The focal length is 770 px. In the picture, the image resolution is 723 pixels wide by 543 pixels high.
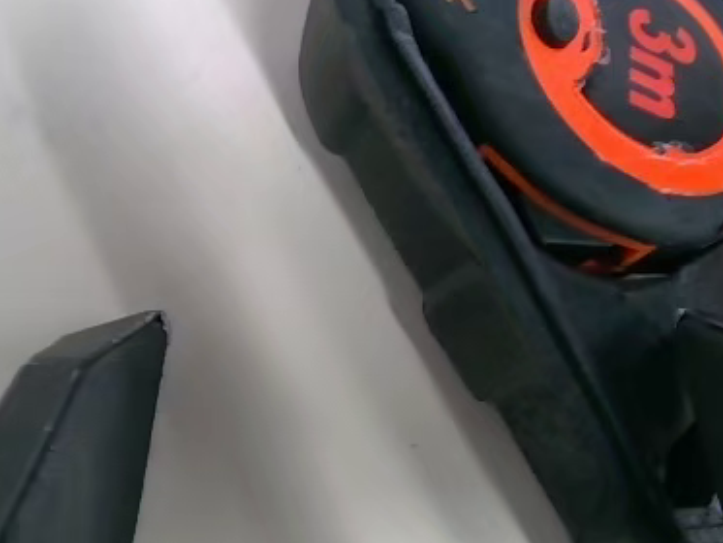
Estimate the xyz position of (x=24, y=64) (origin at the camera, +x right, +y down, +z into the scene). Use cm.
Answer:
(-4.9, -3.0, 11.1)

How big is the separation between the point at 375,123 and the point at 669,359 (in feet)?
0.168

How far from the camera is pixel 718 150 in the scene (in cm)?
10.8

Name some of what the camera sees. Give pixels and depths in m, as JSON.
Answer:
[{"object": "tape measure", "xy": [613, 63], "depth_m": 0.106}]

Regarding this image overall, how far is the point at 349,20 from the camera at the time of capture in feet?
0.317

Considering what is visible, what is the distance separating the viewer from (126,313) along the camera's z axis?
104 millimetres

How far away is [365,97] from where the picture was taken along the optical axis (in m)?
0.098

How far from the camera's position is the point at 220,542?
0.321 ft

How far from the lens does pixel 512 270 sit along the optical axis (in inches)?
3.71

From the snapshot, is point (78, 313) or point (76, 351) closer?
point (76, 351)

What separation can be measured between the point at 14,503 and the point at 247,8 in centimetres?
8.8

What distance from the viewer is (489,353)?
101mm

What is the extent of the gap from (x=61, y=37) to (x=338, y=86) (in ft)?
0.144

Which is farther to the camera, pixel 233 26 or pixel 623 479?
pixel 233 26

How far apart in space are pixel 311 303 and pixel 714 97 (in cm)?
6.6

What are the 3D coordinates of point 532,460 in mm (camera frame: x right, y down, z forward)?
(23, 26, 103)

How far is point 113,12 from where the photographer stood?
118 millimetres

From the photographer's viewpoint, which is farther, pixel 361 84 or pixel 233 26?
pixel 233 26
